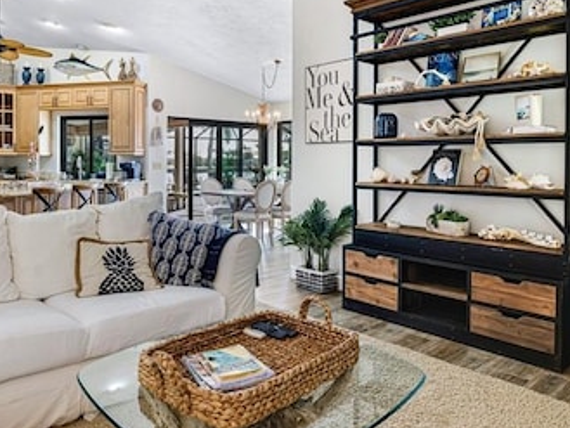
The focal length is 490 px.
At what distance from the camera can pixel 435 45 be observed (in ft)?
11.4

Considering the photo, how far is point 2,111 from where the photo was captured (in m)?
7.73

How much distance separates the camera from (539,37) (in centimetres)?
323

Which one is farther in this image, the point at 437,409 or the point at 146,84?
the point at 146,84

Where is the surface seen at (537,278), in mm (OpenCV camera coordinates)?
(1492, 367, 3001)

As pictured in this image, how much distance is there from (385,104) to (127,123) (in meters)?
4.92

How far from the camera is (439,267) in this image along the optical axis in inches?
150

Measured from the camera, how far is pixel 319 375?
1.69m

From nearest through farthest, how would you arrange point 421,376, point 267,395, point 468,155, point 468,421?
point 267,395 < point 421,376 < point 468,421 < point 468,155

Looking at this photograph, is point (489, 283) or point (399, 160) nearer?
point (489, 283)

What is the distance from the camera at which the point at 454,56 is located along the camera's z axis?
3529 mm

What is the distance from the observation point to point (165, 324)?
259 cm

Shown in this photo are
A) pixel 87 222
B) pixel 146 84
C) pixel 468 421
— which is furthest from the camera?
pixel 146 84

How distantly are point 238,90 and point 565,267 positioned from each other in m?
7.33

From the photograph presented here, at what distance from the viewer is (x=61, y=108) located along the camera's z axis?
25.6 feet

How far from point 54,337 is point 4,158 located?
7177mm

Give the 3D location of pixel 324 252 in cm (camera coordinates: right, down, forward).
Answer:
(36, 33, 460)

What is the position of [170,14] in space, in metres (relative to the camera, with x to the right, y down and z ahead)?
(-1.43, -2.50, 5.97)

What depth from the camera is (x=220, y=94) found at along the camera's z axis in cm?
903

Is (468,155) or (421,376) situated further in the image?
(468,155)

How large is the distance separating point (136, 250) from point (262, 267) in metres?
2.94

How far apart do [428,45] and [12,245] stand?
2.97 m

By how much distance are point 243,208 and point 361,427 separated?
6706 mm
